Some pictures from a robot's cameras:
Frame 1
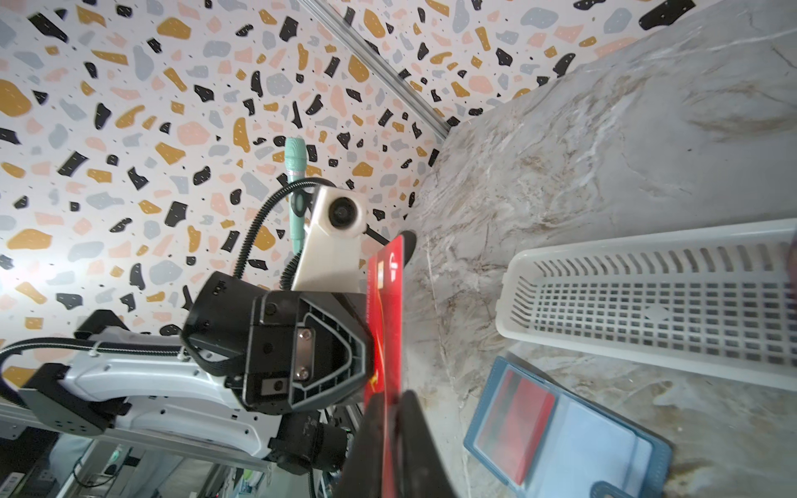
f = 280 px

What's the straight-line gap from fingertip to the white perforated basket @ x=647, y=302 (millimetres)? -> 294 mm
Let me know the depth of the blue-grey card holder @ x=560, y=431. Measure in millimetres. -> 261 mm
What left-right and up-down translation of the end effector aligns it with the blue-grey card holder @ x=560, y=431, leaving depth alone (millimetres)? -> right by 160 mm and down by 174 mm
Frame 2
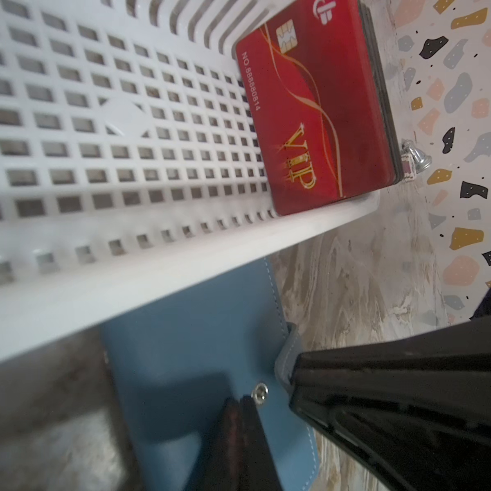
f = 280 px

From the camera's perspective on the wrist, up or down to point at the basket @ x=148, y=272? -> up
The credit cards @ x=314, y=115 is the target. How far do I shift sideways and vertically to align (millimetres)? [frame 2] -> right by 38 mm and up by 86 mm
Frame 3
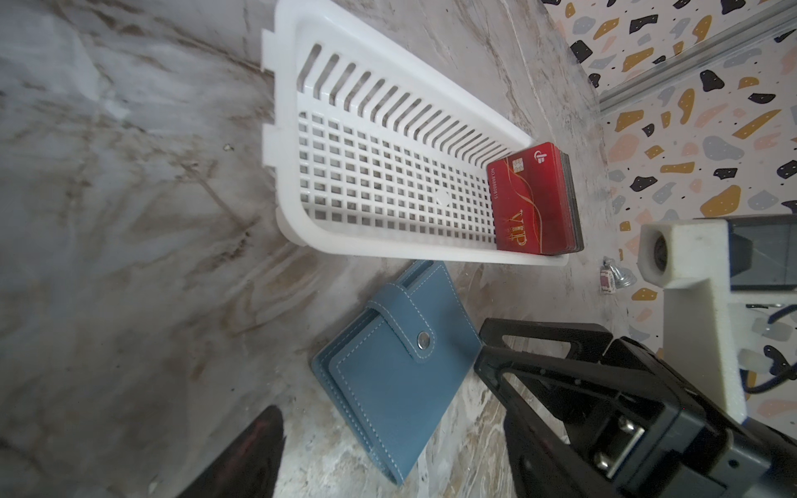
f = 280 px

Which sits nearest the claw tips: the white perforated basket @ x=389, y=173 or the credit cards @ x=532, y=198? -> the white perforated basket
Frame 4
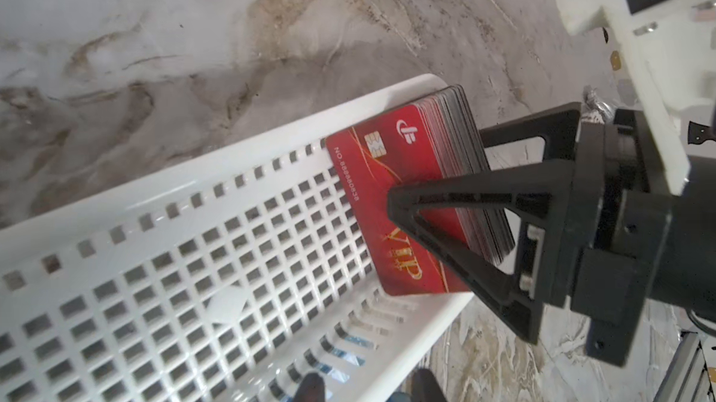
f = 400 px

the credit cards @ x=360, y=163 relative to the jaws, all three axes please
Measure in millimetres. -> left by 1 mm, up by 4 mm and forward by 109 mm
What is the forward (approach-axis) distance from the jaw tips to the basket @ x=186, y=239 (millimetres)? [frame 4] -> 65 mm
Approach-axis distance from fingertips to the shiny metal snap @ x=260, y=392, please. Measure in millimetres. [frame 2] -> 14 mm
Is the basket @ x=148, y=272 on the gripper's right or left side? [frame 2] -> left
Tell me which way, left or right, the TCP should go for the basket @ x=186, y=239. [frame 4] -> left
